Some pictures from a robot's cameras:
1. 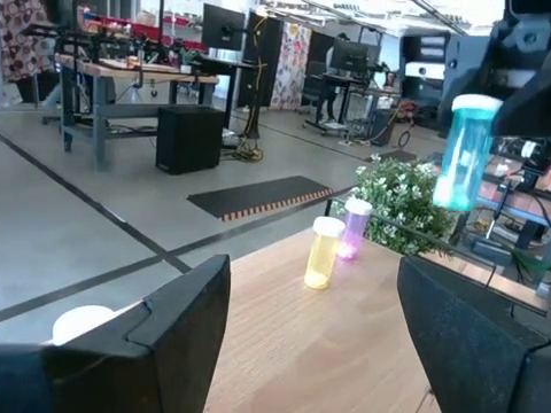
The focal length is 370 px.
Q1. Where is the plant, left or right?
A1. Right.

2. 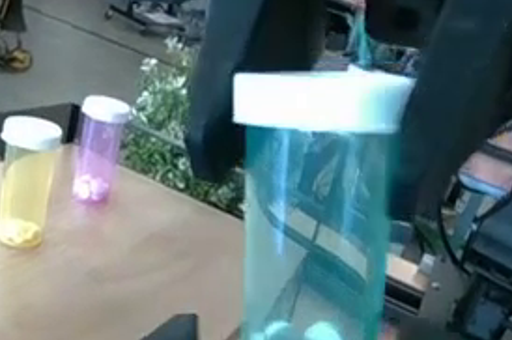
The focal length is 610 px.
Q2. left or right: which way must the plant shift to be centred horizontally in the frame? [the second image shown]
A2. Right.

